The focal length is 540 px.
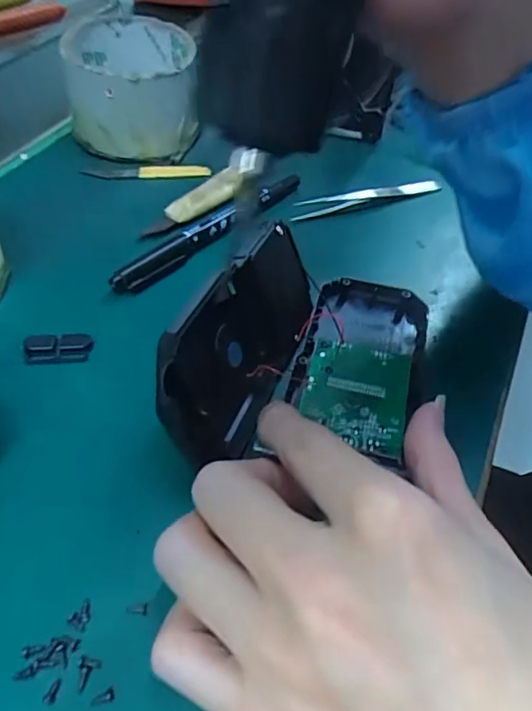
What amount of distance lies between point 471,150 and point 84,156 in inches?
10.30

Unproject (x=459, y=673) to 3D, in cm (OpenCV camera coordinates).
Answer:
(4.6, 7.5, 12.5)

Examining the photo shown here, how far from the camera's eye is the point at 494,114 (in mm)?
160

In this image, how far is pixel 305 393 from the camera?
0.23 meters

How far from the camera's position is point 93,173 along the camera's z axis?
1.136 ft

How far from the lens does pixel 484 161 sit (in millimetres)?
171

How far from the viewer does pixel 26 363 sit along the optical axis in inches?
9.75

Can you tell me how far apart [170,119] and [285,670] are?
0.31 m

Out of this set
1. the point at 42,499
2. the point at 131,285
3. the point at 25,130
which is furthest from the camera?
the point at 25,130

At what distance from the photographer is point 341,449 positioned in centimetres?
17.3

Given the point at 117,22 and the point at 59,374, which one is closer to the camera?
the point at 59,374

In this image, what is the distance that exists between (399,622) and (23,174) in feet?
1.08

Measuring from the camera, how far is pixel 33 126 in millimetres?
408

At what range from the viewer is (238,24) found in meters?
0.21

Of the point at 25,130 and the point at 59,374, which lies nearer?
the point at 59,374

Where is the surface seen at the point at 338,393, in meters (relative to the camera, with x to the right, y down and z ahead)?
(0.031, 0.016, 0.231)

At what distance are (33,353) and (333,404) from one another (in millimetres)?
137

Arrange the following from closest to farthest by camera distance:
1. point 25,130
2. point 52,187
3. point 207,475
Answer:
point 207,475
point 52,187
point 25,130

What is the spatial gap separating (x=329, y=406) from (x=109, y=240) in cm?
16.1

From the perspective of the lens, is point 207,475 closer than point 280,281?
Yes

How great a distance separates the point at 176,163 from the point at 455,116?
0.738 feet

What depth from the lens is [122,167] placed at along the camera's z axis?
349mm

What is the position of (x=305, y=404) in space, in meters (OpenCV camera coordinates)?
(0.017, 0.021, 0.228)
